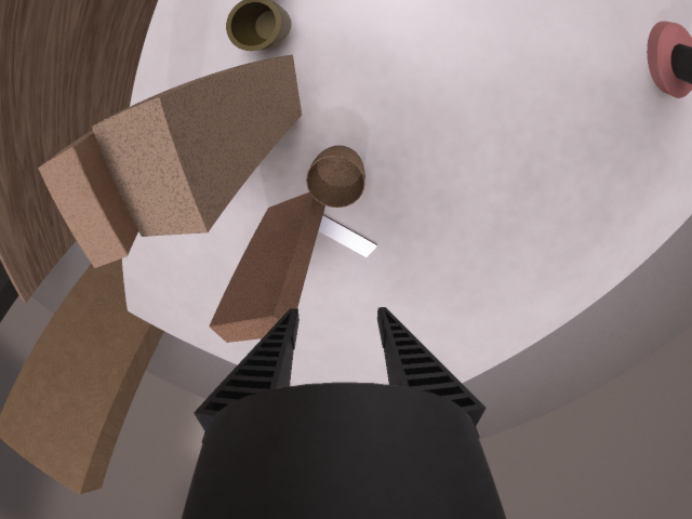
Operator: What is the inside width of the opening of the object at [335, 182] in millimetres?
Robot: ~52mm
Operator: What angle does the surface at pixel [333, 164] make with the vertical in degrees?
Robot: ~90°
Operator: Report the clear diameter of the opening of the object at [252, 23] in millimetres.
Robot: ~36mm
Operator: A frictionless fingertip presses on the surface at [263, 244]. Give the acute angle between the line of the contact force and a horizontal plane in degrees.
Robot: ~0°
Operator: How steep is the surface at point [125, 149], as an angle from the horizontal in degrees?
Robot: ~0°
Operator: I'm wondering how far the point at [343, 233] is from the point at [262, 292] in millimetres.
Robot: ~155mm
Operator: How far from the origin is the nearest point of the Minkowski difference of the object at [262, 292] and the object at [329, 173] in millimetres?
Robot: ~11mm
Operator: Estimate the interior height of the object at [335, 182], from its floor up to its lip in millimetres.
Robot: ~34mm
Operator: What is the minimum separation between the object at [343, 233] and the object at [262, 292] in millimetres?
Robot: ~8mm
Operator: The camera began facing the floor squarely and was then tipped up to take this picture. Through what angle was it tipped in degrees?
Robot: ~42°
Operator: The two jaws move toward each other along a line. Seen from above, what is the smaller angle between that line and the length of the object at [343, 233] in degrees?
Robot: ~31°
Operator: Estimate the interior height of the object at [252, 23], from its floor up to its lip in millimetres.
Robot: ~43mm
